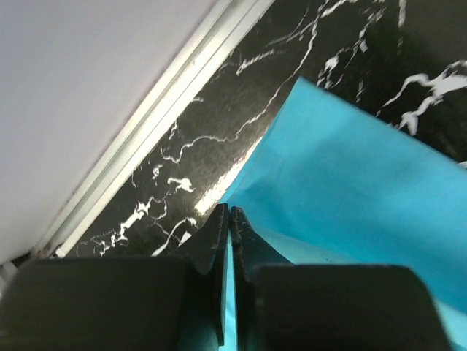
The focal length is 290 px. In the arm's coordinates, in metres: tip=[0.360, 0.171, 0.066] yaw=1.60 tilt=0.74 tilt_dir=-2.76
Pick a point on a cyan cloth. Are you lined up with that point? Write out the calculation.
Cyan cloth: pixel (333, 179)
Where the gripper would land if it went straight down: (253, 194)
Offset right in the image ≈ 0.051 m
Offset up in the image ≈ 0.015 m
Image right, in the arm's axes = (cos(yaw), sin(yaw)) = (cos(1.60), sin(1.60)) = (-0.029, 1.000)
Image up, in the arm's axes = (-sin(yaw), cos(yaw)) = (-1.000, -0.029)
Move = offset right × image right + offset up × image up = 0.051 × (-0.029, 1.000) + 0.015 × (-1.000, -0.029) = (-0.016, 0.051) m
Goal = tip + move = (0.360, 0.171) + (-0.016, 0.051) = (0.344, 0.222) m
Distance to move = √((-0.016)² + 0.051²) = 0.053 m
Lined up (within 0.02 m)? 0.053 ≥ 0.02, so no
